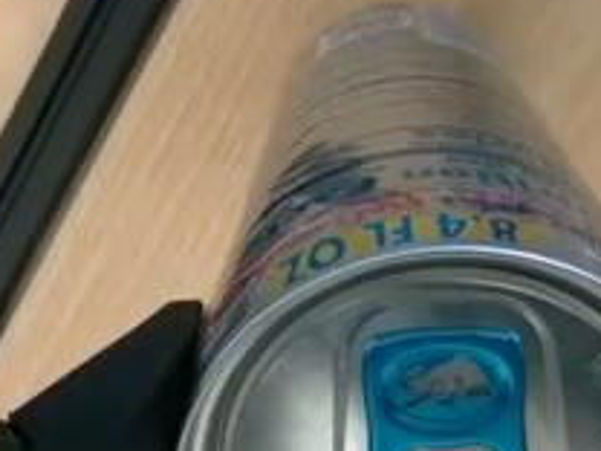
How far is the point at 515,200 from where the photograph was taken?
8.9 centimetres

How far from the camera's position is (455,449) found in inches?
3.26

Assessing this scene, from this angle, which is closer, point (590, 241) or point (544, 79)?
point (590, 241)

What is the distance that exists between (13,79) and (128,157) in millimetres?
55

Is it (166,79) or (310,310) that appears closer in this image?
(310,310)

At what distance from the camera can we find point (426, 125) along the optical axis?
10.9 cm

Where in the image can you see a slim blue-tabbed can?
[411, 351]

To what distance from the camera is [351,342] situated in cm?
8.3

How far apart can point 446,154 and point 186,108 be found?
0.117m

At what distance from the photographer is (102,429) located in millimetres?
76

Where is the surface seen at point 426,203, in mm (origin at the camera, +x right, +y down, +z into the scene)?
(12, -2, 86)

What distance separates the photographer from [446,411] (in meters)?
0.083

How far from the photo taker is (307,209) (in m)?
0.094

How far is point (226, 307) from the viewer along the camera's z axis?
0.287 feet

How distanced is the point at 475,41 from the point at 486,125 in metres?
0.072

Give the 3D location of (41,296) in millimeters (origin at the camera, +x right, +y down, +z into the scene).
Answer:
(-59, 16, 218)

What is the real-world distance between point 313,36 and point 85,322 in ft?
0.275

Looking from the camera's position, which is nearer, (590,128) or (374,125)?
(374,125)
